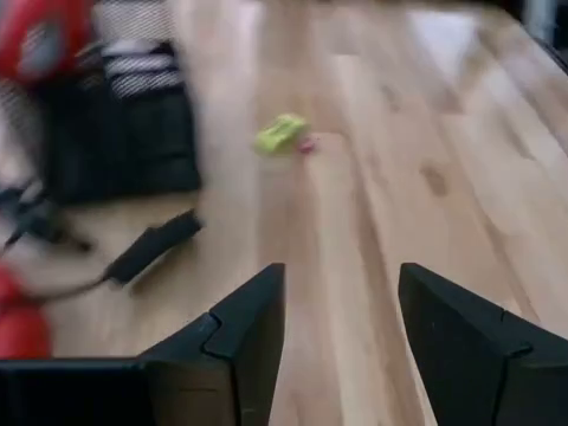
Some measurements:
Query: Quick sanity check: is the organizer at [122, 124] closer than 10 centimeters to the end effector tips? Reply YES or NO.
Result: NO.
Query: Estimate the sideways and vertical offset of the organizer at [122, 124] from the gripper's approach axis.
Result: 16.1 centimeters to the left and 2.1 centimeters up.
